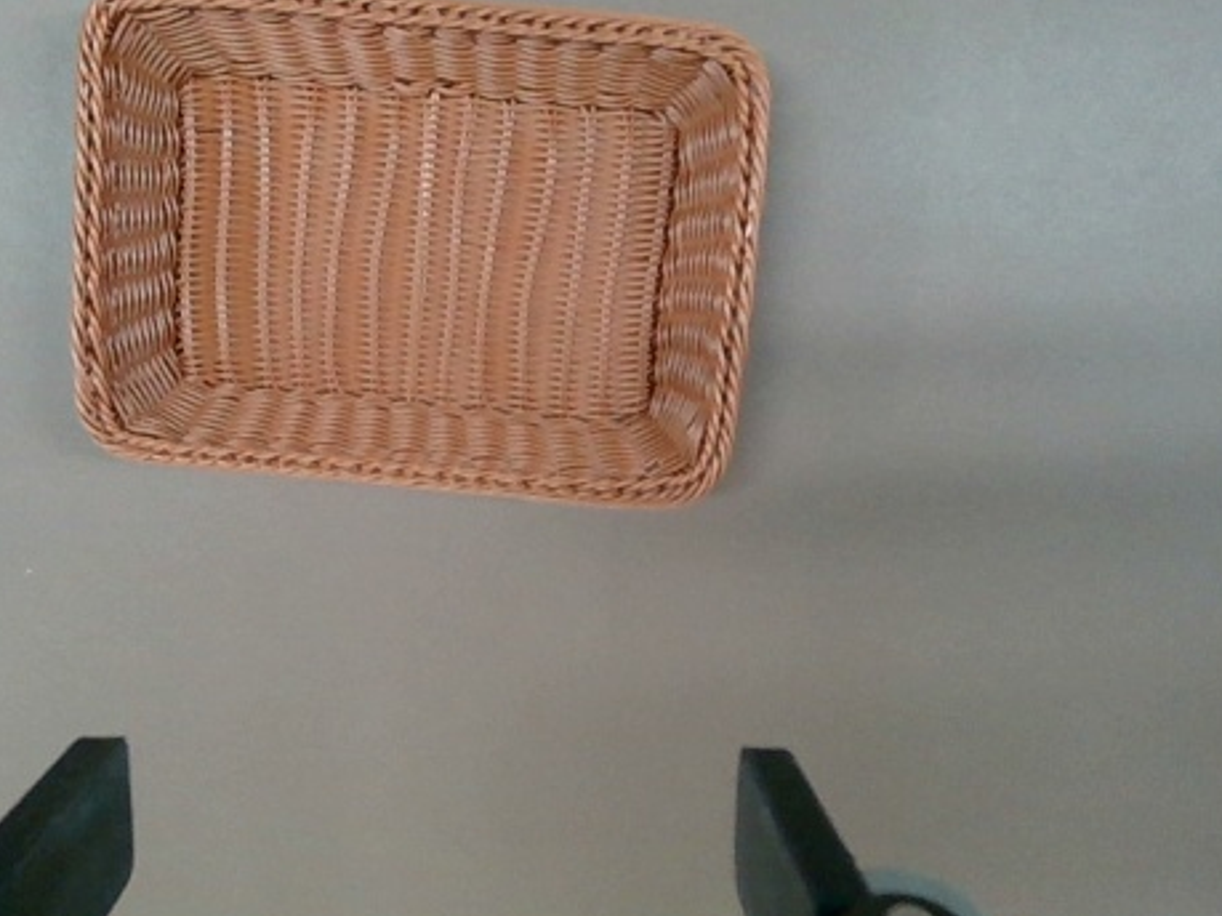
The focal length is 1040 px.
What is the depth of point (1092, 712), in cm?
63.3
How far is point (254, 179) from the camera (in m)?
0.57
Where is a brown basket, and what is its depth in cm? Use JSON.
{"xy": [413, 240], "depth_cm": 57.6}
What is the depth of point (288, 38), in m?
0.53
